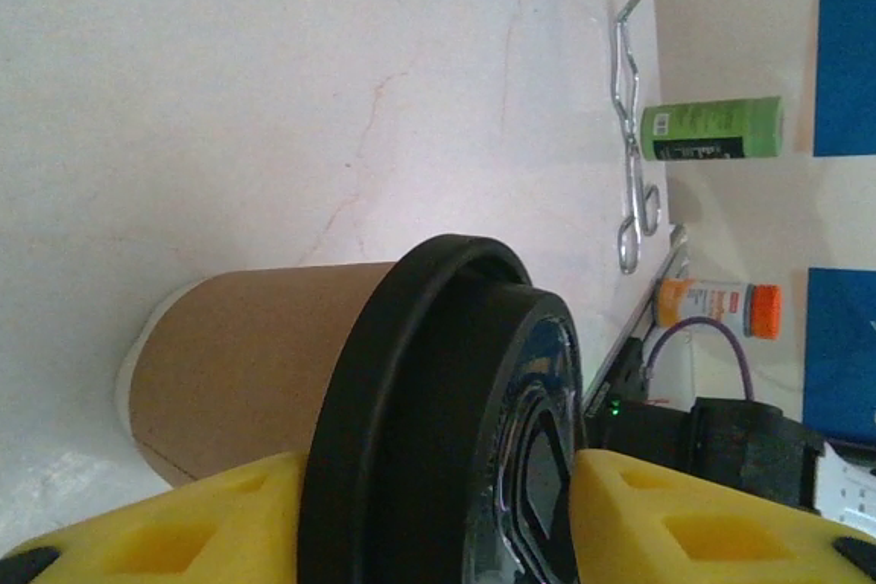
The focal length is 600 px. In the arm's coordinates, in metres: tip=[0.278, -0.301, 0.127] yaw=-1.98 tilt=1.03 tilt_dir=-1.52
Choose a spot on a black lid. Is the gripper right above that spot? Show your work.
Black lid: at (447, 438)
Spot straight below the gripper: (268, 433)
Offset right in the image ~ -0.005 m (measured in the arm's xy plane; from this camera angle, the point appears right of the landing spot)
Offset up in the image ~ 0.010 m
Image right, in the arm's axes = (cos(yaw), sin(yaw)) = (cos(-1.98), sin(-1.98)) = (-0.398, -0.917)
Image up, in the arm's axes = (-sin(yaw), cos(yaw)) = (0.917, -0.398)
Move = offset right * image right + offset up * image up = -0.005 * (-0.398, -0.917) + 0.010 * (0.917, -0.398) = (0.011, 0.001) m
Goal = tip + move = (0.278, -0.301) + (0.011, 0.001) = (0.289, -0.300) m
Distance to move = sqrt(0.011**2 + 0.001**2) = 0.011 m
Lined up (within 0.02 m)? 0.011 < 0.02, so yes
